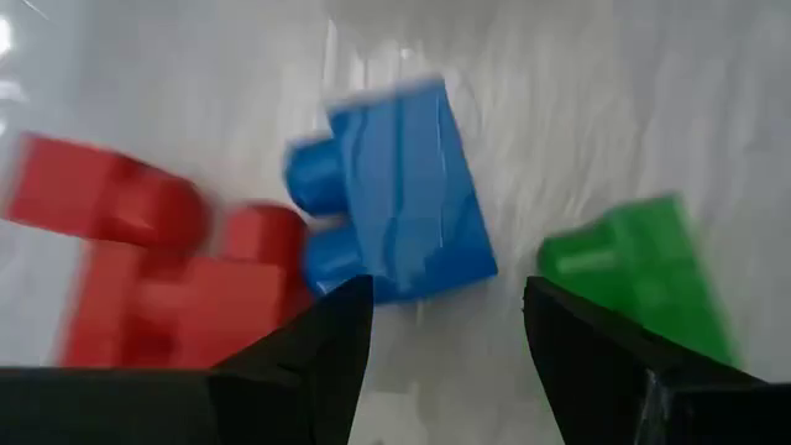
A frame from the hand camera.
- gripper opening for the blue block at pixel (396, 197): 5.3 centimetres
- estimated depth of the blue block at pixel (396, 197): 11.9 centimetres
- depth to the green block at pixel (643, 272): 11.1 centimetres
